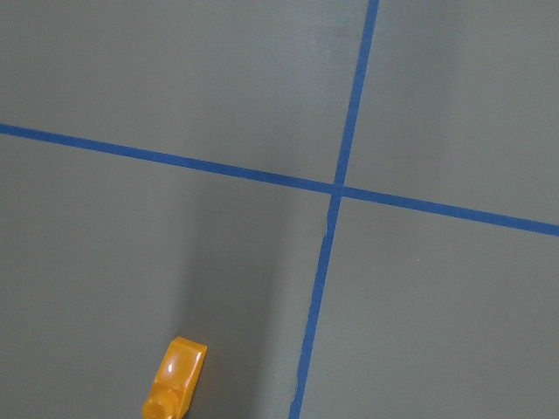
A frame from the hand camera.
Question: Tell me the distance from the viewpoint to pixel column 463, row 105.
Answer: 15.2 inches

Question: What's the range from the camera to pixel column 175, row 106?
Answer: 16.1 inches

Question: Please give distance of pixel column 82, row 221 from pixel column 369, row 204.
Answer: 11.2 inches

Question: I need to know: is pixel column 133, row 105 over 10 inches from the camera?
Answer: yes

Question: Taking depth into account, what's the distance between pixel column 463, row 105 and pixel column 175, row 106?
Answer: 11.1 inches

Question: For this image, determine the depth of pixel column 369, row 204.
Answer: 15.2 inches

Question: Tell me how far it is between pixel column 133, row 105 and pixel column 46, row 196.
Answer: 5.1 inches

